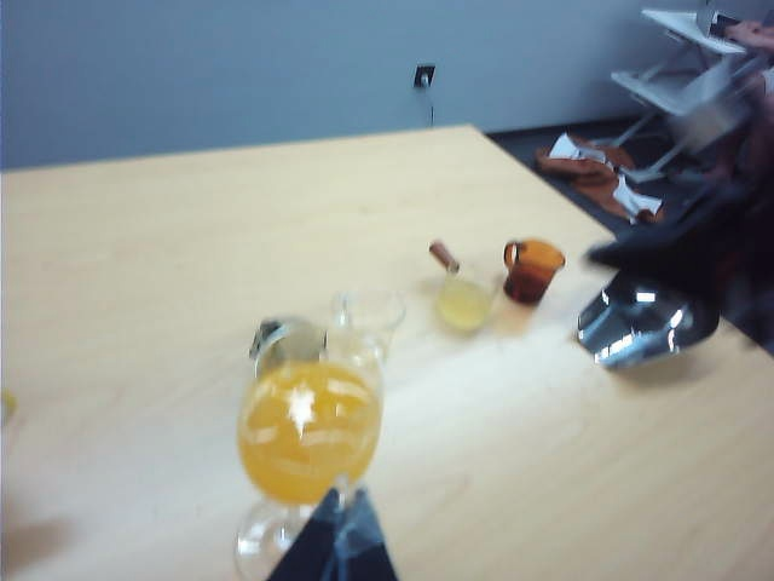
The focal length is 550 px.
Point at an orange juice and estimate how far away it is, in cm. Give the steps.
Pixel: (310, 416)
Edge pixels: (238, 432), (379, 432)
Apparent size = 379 − 238 = 141 px
Real size ≈ 7.2 cm
Distance = focal length × real size ÷ apparent size = 550 × 7.2 ÷ 141 = 28.1 cm
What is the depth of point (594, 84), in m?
3.089
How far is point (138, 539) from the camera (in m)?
0.384
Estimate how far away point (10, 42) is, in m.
1.466
